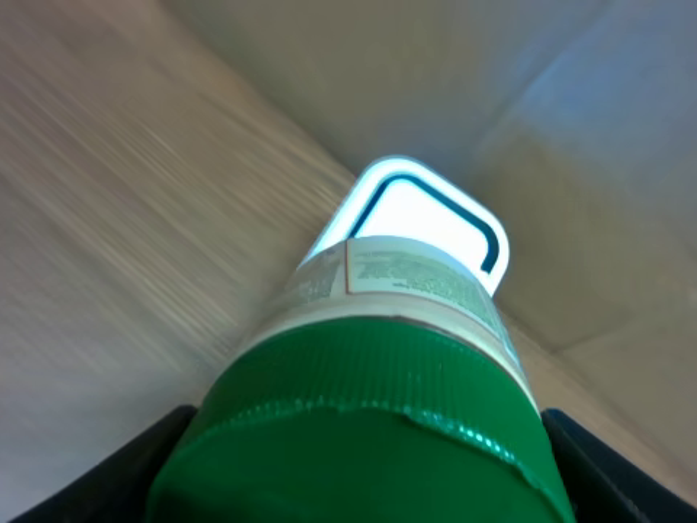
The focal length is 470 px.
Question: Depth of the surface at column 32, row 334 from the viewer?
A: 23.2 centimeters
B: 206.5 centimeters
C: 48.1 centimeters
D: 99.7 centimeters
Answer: A: 23.2 centimeters

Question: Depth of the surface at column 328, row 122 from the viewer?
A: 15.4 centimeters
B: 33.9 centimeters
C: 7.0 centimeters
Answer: B: 33.9 centimeters

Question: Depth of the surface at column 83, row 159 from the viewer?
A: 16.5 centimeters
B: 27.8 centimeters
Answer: B: 27.8 centimeters

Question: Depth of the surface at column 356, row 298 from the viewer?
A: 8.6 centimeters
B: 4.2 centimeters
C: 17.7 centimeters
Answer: A: 8.6 centimeters

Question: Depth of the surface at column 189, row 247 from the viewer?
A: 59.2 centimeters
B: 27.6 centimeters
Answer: B: 27.6 centimeters

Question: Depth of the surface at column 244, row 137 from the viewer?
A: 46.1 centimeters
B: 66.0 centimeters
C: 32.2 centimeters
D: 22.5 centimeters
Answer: C: 32.2 centimeters

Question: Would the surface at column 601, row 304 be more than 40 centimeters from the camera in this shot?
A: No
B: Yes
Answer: A: No

